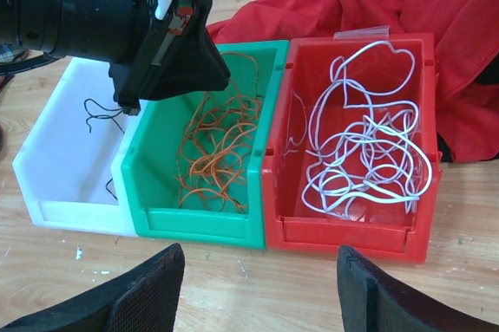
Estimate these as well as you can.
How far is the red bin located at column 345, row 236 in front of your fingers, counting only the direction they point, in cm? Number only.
8.0
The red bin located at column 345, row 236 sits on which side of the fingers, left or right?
right
